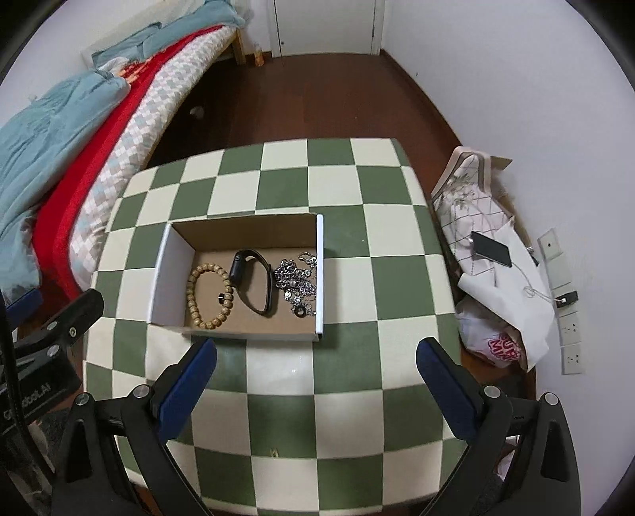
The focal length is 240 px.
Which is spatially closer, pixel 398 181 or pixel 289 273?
pixel 289 273

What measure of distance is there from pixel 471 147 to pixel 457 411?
116.6 centimetres

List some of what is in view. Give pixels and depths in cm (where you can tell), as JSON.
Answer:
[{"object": "wooden bead bracelet", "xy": [209, 296]}, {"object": "silver chain", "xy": [298, 282]}, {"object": "green-and-cream checkered table", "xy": [349, 278], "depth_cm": 29.2}, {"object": "black wristband", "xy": [254, 282], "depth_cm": 29.2}, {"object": "open cardboard box", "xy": [167, 274], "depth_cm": 24.2}, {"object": "black phone", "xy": [490, 248], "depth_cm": 55.7}]

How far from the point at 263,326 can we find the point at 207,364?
17.5cm

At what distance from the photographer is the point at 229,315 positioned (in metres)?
0.28

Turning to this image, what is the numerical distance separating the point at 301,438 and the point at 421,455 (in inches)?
5.77

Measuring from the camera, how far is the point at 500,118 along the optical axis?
23.05 inches

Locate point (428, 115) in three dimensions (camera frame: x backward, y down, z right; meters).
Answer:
(-1.109, -0.900, 0.658)

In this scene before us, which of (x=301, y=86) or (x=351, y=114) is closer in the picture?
(x=351, y=114)

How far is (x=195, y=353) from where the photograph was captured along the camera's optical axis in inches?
3.62

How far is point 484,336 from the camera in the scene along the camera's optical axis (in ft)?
1.80

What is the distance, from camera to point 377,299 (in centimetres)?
28.1

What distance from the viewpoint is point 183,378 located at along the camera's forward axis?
0.08 m

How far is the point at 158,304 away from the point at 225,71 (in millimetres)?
2165

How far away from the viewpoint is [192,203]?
1.128 ft

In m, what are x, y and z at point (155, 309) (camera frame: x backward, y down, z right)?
(-0.216, 0.041, -0.169)

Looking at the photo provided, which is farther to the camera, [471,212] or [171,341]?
[471,212]

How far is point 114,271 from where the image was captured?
0.30m
